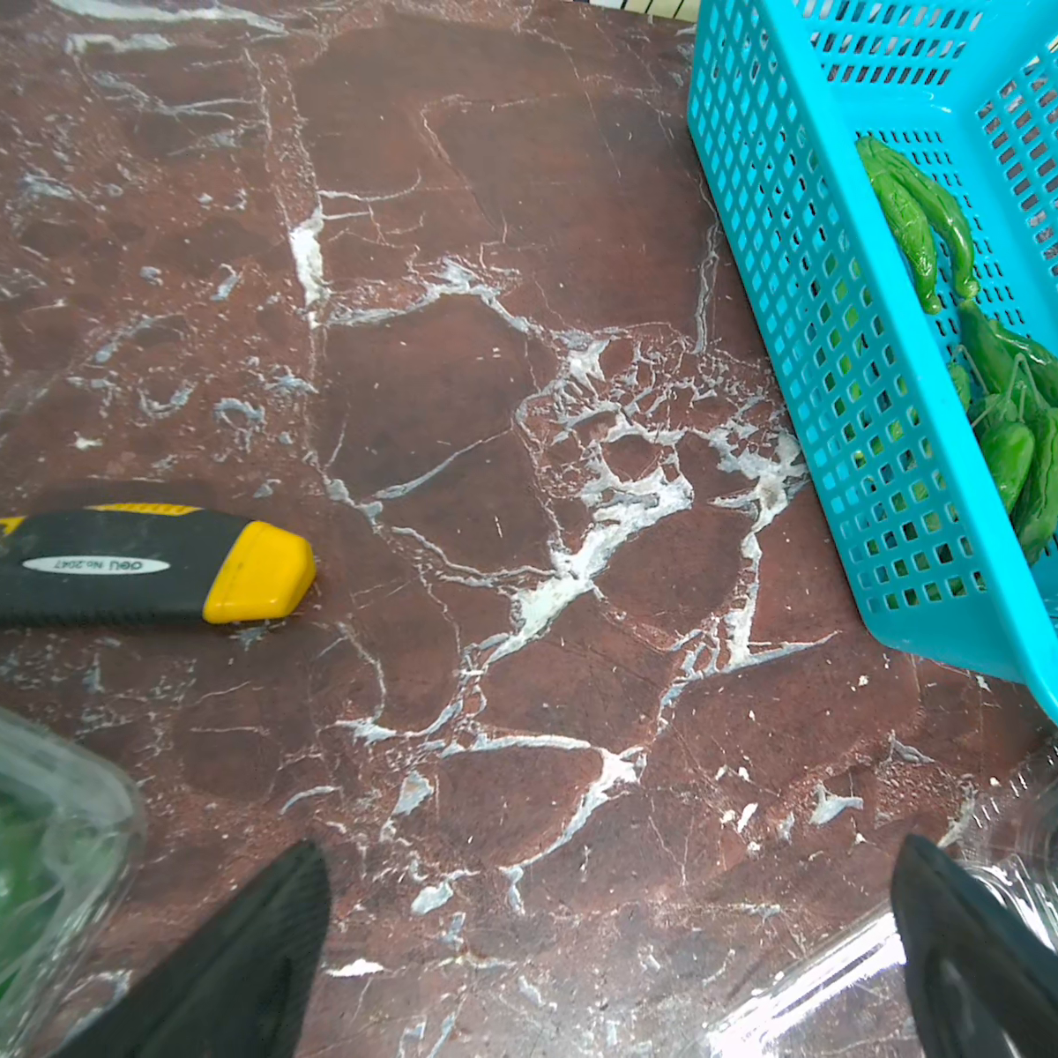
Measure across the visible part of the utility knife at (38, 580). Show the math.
Actual span ≈ 3.1 cm
Opposite edges: (38, 514), (39, 624)
Span in the image = √((39 − 38)² + (624 − 514)²) = 110 px
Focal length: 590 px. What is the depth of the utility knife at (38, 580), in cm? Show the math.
Distance = focal length × actual span ÷ span in the image = 590 × 3.1 ÷ 110 = 16.6 cm
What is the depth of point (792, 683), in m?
0.252
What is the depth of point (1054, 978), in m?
0.066
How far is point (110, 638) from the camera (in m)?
0.193
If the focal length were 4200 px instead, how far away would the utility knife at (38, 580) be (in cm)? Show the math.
Distance = focal length × actual span ÷ span in the image = 4200 × 3.1 ÷ 110 = 118.4 cm
